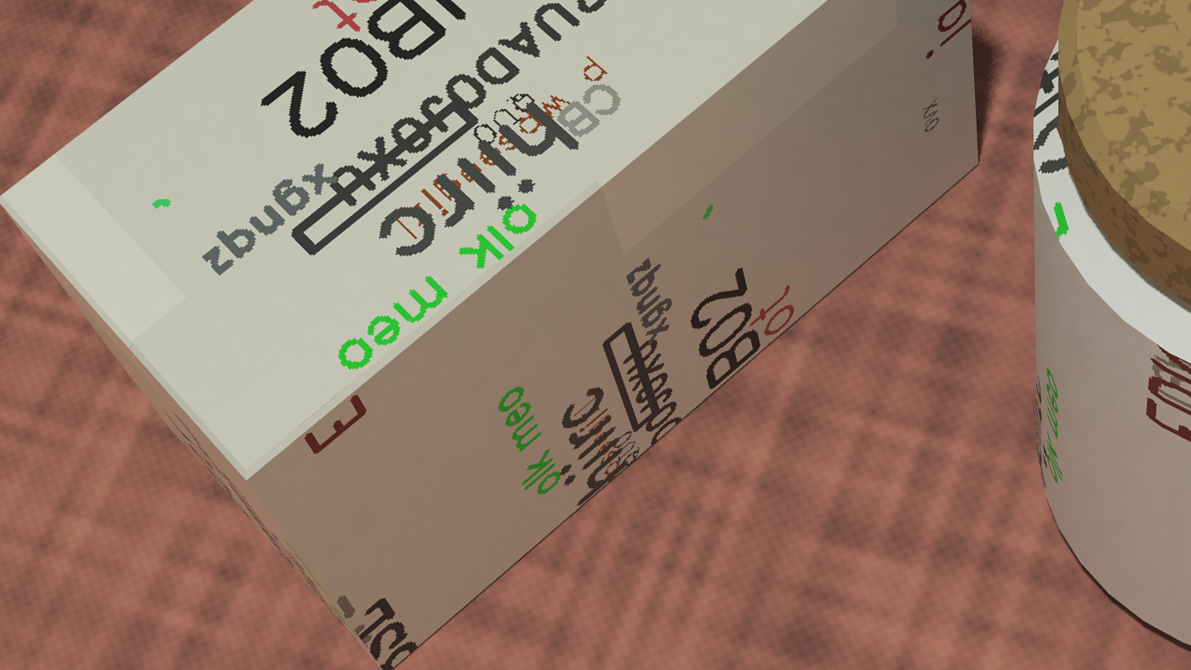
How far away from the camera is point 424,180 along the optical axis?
0.301m

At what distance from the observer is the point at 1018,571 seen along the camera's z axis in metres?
0.336

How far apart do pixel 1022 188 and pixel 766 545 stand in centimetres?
7.4

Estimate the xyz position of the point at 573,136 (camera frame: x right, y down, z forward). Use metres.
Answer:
(-0.003, -0.026, 0.300)

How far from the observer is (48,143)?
0.406 m

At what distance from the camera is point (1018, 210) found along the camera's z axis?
0.365m

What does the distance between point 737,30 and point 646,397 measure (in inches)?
2.56

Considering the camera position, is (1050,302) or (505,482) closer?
(1050,302)

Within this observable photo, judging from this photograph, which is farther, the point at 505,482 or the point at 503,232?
the point at 505,482

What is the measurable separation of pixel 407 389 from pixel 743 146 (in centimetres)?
5.9

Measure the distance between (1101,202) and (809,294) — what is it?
11.1 centimetres

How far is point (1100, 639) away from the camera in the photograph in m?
0.329

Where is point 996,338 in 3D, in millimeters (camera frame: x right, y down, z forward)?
(62, 1, 355)

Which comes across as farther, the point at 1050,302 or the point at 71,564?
the point at 71,564

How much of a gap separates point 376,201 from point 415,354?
2.3 centimetres

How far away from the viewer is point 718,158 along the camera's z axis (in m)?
0.312

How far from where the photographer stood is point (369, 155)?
304 millimetres

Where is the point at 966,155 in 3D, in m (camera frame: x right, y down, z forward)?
(0.059, -0.029, 0.365)

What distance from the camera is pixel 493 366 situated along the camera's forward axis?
0.308m

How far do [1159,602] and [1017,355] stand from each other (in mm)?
53

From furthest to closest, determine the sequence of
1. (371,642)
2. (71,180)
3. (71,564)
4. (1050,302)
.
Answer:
(71,564) → (371,642) → (71,180) → (1050,302)

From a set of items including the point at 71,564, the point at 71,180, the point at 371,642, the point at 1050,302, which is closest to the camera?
the point at 1050,302

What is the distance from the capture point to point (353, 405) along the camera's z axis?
0.290m
